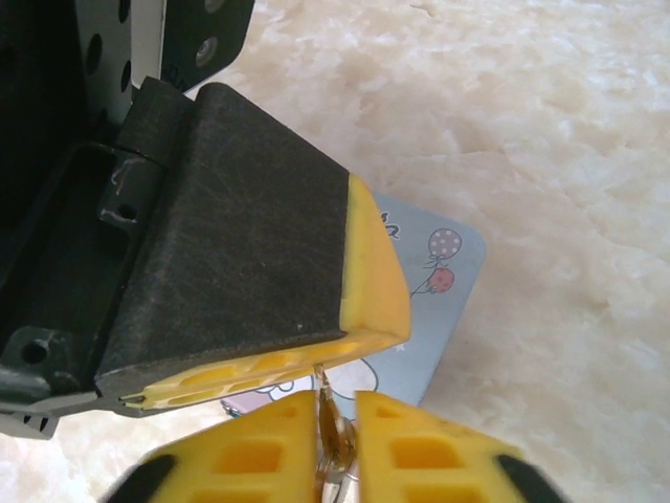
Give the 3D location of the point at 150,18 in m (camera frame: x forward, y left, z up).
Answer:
(0.096, 0.043, 0.056)

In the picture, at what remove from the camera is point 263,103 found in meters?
0.370

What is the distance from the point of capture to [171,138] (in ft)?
0.256

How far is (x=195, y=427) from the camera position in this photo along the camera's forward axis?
0.258 metres

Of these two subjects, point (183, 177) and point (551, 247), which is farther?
point (551, 247)

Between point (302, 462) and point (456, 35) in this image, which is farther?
point (456, 35)

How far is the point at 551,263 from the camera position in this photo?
10.58 inches

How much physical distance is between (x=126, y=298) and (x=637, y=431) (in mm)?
268

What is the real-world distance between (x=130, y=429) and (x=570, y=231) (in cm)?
31.8

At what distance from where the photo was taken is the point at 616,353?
0.788 ft

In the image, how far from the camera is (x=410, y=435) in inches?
2.80

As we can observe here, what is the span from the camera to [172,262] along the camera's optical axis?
0.209ft

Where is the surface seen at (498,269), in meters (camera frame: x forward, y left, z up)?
(0.272, -0.108, -0.009)

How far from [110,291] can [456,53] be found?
0.375 metres

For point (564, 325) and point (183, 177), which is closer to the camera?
point (183, 177)

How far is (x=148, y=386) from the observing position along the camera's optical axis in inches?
2.74
